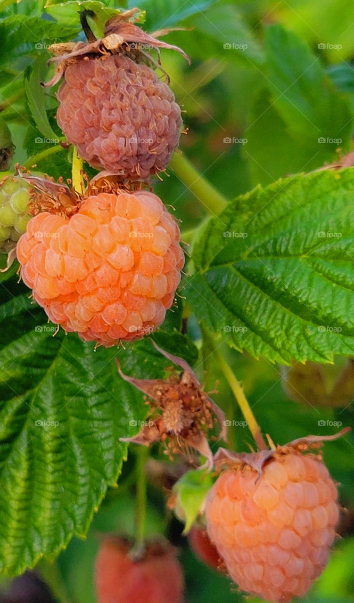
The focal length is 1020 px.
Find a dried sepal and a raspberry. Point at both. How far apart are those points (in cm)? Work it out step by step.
Dried sepal: pixel (177, 411), depth ≈ 14.5 cm
Raspberry: pixel (104, 265), depth ≈ 12.2 cm
Gap in the image plane ≈ 2.2 cm
Depth gap = 14.5 - 12.2 = 2.3 cm
Distance = √(gap in the image plane² + depth gap²) = √(2.2² + 2.3²) = 3.2 cm
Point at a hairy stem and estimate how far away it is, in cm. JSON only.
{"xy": [237, 392], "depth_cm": 15.0}
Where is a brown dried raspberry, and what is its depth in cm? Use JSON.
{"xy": [117, 101], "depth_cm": 12.3}
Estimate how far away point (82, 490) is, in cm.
15.5
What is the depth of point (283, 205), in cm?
14.6
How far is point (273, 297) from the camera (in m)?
0.148
